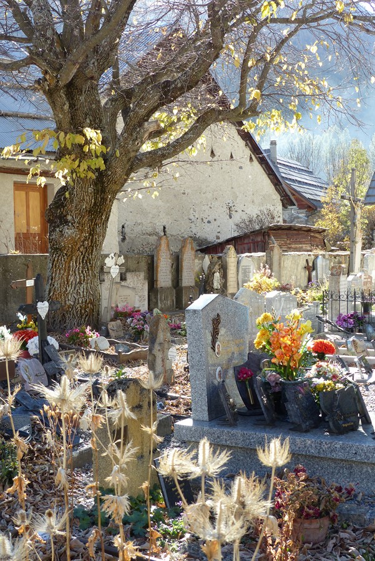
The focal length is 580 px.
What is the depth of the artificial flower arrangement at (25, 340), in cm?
794.1
